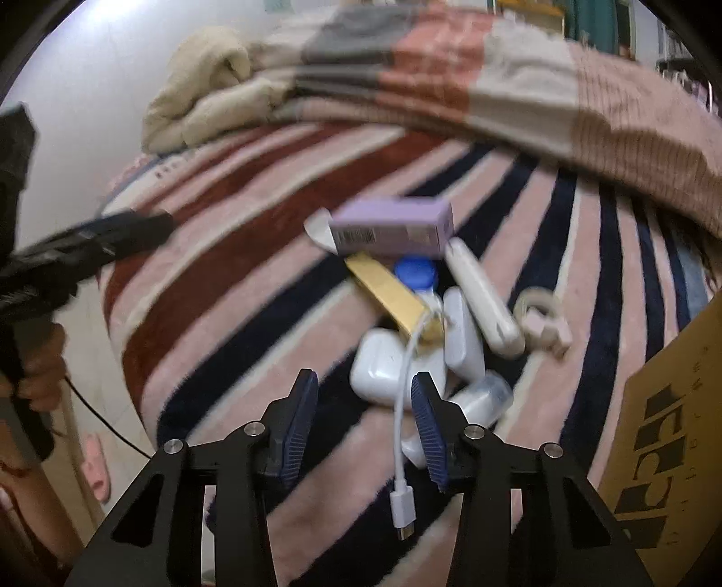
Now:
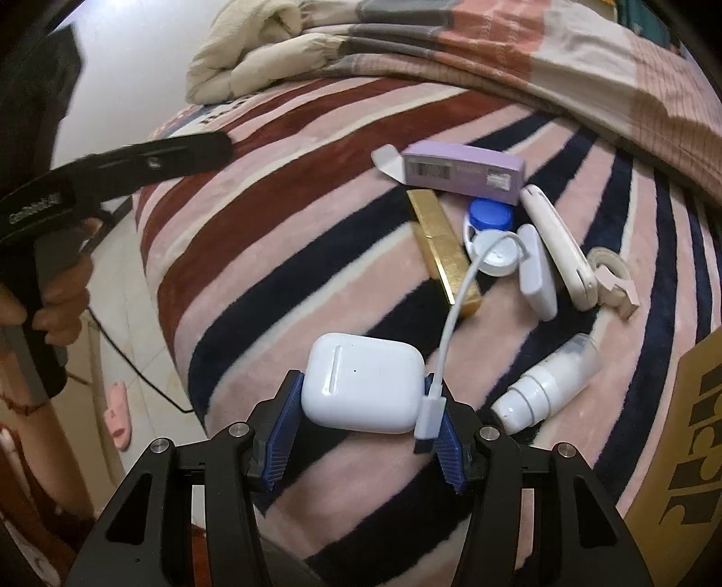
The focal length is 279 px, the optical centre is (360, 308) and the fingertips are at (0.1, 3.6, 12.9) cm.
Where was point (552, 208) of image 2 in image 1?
[474, 264]
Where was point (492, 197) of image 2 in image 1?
[418, 253]
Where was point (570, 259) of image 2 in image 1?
[490, 318]
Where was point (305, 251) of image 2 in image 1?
[245, 324]
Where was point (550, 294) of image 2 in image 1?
[476, 357]
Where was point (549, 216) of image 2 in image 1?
[471, 275]
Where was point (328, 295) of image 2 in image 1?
[269, 367]
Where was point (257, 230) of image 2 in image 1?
[203, 302]
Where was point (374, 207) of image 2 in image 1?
[307, 280]
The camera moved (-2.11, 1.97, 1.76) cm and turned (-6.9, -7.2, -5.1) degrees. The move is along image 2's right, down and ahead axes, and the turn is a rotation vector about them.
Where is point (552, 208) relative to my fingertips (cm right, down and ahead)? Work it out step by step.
Same point in image 1: (474, 264)
Lens distortion: too large to triangulate
Estimated depth ≈ 13.5 cm
Right of the camera ≈ 11.9 cm
Down from the camera ≈ -6.2 cm
From the fingertips = (right, down, depth) − fingertips = (11.9, -6.2, 13.5) − (0.1, 3.6, 12.9) = (11.8, -9.8, 0.6) cm
Between the fingers? no
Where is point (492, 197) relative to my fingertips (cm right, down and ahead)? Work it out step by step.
Same point in image 1: (418, 253)
Lens distortion: too large to triangulate
Estimated depth ≈ 16.0 cm
Right of the camera ≈ 8.8 cm
Down from the camera ≈ -7.3 cm
From the fingertips = (right, down, depth) − fingertips = (8.8, -7.3, 16.0) − (0.1, 3.6, 12.9) = (8.7, -10.9, 3.1) cm
Between the fingers? no
